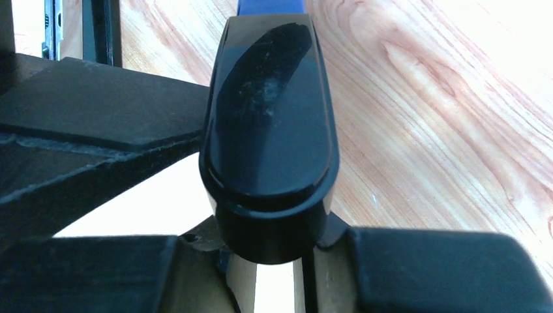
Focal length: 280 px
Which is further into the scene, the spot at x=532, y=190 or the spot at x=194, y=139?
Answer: the spot at x=532, y=190
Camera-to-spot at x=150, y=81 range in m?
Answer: 0.09 m
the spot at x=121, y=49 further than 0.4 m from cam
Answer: no
